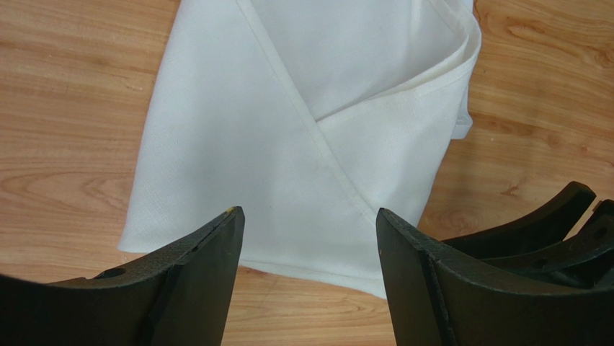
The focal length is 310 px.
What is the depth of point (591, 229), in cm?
16.7
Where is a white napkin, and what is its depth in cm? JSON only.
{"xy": [310, 91], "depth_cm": 23.8}
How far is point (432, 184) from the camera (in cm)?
26.3
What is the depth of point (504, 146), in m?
0.308
